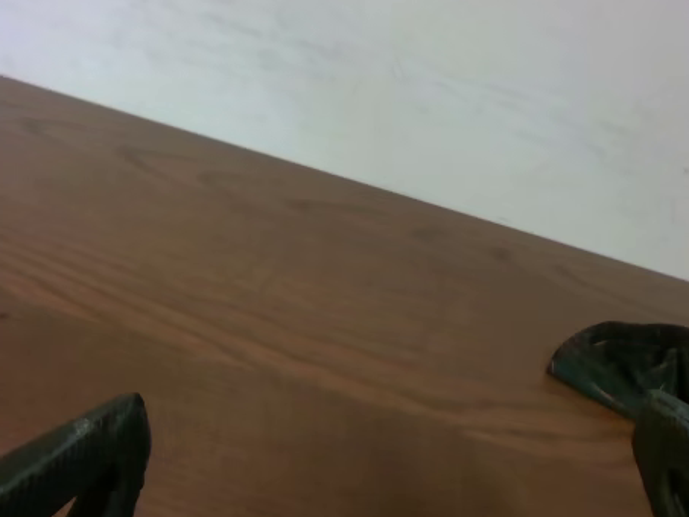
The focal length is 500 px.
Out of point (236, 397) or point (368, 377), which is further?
point (368, 377)

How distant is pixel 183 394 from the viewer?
299 millimetres

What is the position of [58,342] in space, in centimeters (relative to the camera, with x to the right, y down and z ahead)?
(-17.2, 5.1, 31.4)

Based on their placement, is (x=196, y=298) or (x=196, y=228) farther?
(x=196, y=228)

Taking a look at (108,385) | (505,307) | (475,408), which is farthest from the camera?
(505,307)

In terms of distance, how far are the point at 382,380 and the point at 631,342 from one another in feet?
0.763

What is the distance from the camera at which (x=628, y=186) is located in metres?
0.541

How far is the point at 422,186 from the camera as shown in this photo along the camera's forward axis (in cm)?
59.6

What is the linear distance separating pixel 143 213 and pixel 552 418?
14.82 inches

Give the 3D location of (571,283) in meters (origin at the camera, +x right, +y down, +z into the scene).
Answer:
(0.242, 0.027, 0.508)

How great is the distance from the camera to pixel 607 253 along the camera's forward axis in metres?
0.584

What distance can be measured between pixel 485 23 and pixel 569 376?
14.26 inches

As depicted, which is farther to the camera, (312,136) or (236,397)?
(312,136)

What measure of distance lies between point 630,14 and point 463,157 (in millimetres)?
220

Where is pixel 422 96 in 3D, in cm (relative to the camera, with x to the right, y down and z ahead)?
(8.8, -18.2, 54.6)

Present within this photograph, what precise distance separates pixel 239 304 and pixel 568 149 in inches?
15.82

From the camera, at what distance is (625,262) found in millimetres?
584

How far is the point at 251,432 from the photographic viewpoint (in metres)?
0.287

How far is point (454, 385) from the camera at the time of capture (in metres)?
0.349

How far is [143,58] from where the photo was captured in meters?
0.599

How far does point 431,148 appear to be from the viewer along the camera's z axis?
572mm

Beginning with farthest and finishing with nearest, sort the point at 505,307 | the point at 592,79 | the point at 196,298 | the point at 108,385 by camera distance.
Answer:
the point at 592,79 → the point at 505,307 → the point at 196,298 → the point at 108,385

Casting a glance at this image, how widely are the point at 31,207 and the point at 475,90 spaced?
439 millimetres
